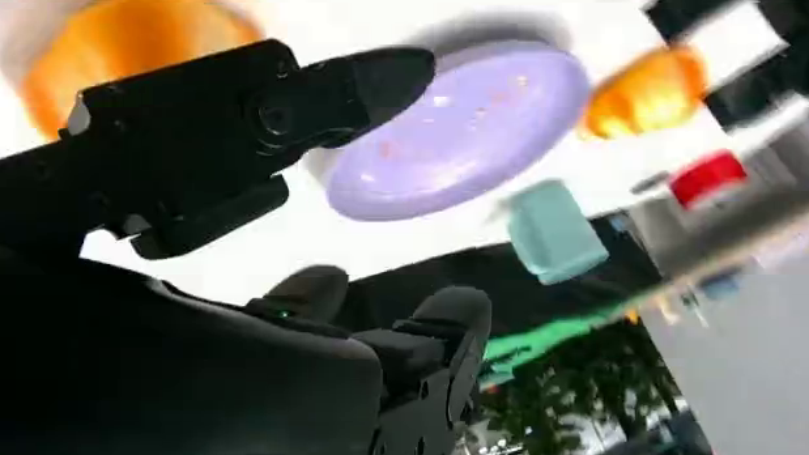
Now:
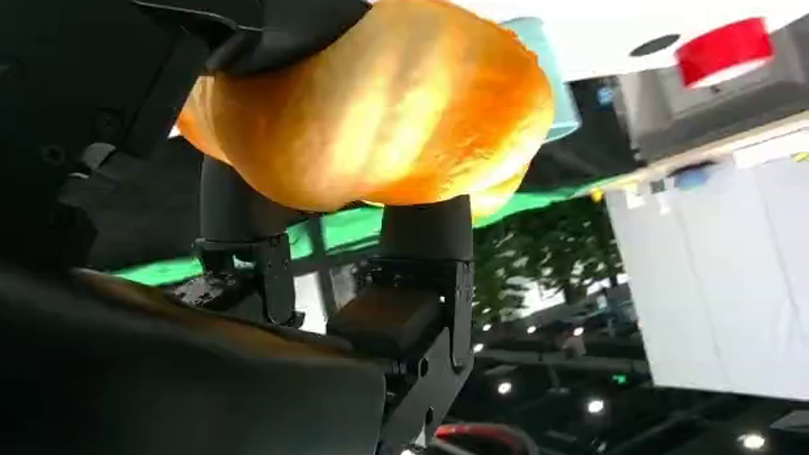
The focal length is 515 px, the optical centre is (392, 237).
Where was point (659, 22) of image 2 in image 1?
[648, 165]
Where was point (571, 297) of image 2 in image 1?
[631, 431]
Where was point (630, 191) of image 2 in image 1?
[666, 308]
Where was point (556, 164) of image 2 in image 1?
[586, 289]
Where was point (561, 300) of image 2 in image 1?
[621, 436]
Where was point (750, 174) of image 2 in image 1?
[776, 276]
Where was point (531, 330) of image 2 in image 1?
out of view
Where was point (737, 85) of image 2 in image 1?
[739, 199]
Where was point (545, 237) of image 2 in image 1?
[589, 367]
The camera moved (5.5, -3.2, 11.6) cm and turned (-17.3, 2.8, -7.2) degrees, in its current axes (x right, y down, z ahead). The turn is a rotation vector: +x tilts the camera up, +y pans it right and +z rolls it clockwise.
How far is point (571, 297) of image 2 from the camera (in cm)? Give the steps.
In image 1: (631, 431)
Lens distortion: small
Corrected for the turn = (631, 431) rotated by (17.3, -2.8, 7.2) degrees = (571, 289)
Parallax in y = 289 - 297 = -8 px, too small to triangulate
Depth by eye ≈ 446.5 cm
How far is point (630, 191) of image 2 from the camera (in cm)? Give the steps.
In image 1: (666, 308)
Lens distortion: small
Corrected for the turn = (666, 308) rotated by (17.3, -2.8, 7.2) degrees = (632, 183)
Parallax in y = 183 - 191 = -8 px, too small to triangulate
Depth by eye ≈ 220.5 cm
